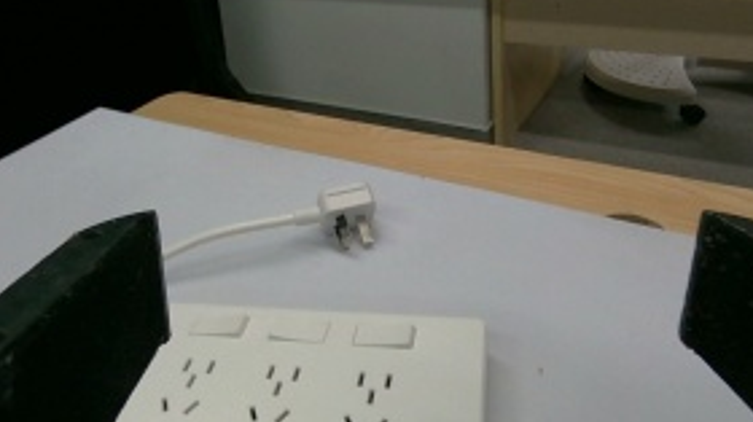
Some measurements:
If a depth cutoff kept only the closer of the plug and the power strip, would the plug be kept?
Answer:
No
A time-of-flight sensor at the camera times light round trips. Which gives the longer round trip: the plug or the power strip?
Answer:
The plug
